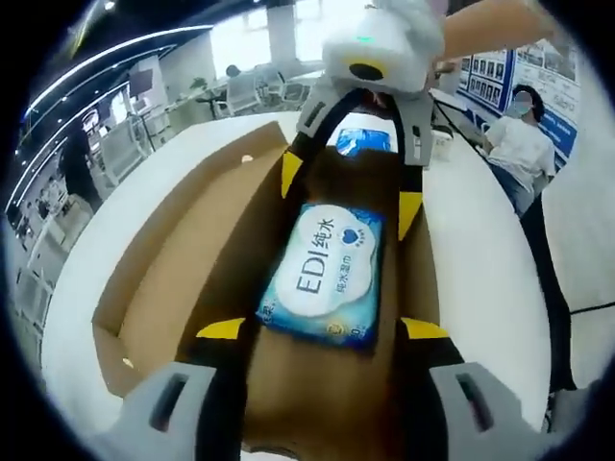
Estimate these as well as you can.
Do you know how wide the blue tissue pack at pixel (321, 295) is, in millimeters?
It's about 82 mm across.
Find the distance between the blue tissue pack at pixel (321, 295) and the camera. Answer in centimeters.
Depth: 14.5 cm.
